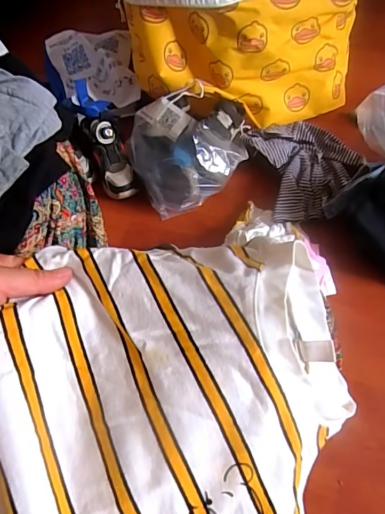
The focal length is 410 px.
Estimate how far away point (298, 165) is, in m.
0.861
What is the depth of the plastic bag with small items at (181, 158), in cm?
87.8
